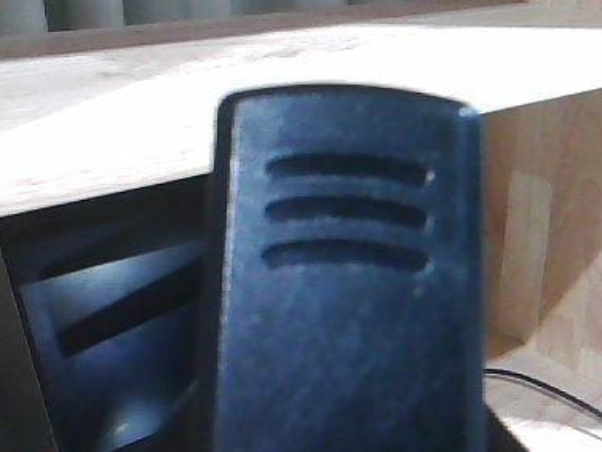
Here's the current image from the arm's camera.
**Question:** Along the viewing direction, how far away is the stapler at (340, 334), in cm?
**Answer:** 8.5 centimetres

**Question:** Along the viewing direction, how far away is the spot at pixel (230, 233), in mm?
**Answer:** 85 millimetres

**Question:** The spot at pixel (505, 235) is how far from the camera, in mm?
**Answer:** 789 millimetres

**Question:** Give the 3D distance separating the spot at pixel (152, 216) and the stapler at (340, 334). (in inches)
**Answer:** 21.0 inches

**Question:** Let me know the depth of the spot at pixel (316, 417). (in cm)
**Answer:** 8.2 centimetres

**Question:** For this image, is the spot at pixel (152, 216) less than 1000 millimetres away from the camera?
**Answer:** yes

